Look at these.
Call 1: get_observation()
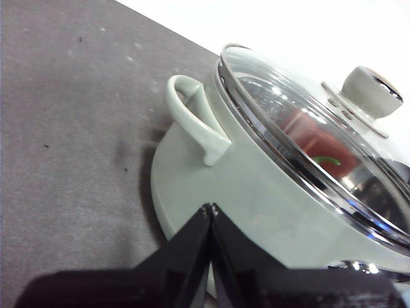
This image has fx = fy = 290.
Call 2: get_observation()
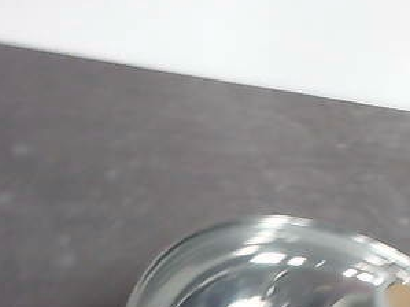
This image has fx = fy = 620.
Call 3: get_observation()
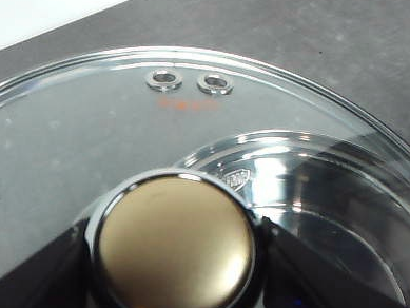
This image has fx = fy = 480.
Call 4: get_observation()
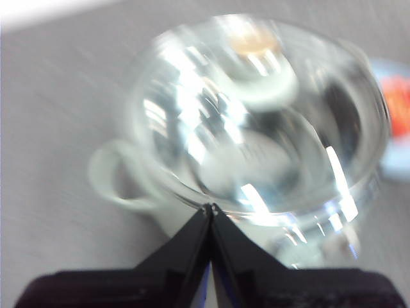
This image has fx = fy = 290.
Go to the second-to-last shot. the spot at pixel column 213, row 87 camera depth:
18.4 cm
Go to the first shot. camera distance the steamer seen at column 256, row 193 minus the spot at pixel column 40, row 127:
-8.1 cm
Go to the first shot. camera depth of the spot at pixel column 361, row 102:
22.8 cm
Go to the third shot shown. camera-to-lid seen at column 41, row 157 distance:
16.4 cm
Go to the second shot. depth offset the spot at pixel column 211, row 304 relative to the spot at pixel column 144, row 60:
-45.7 cm
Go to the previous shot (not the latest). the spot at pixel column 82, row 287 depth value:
11.3 cm
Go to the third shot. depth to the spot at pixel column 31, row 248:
14.9 cm
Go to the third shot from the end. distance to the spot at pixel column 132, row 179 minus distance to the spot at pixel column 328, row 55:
-24.5 cm
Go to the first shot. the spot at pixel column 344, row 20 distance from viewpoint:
78.0 cm
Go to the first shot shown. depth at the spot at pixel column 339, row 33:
80.3 cm
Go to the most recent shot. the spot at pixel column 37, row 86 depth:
54.6 cm
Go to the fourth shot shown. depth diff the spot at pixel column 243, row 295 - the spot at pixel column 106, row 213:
-30.8 cm
